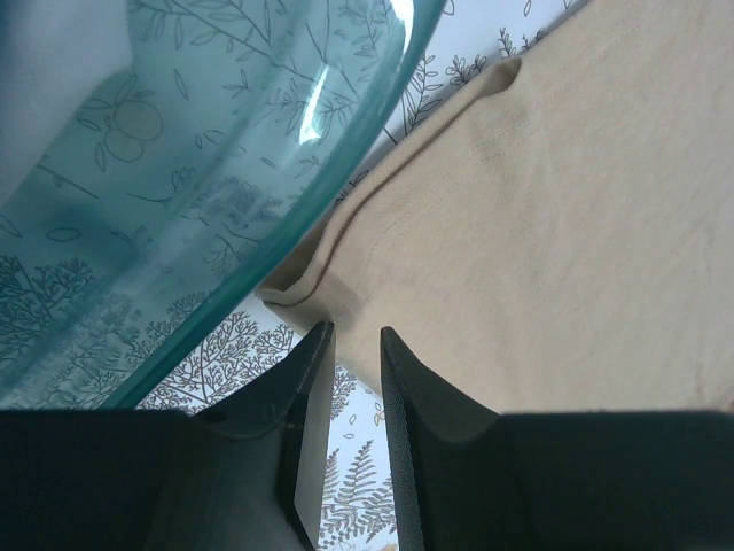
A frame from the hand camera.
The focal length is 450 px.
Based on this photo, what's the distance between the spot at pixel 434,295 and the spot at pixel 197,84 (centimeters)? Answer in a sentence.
It's about 12.3 cm.

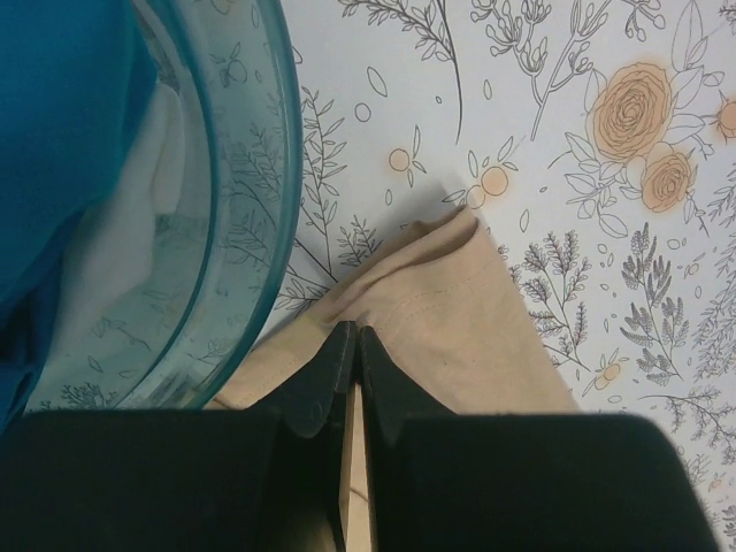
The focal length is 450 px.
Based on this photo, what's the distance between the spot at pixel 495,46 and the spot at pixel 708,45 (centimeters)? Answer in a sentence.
It's about 9.7 cm.

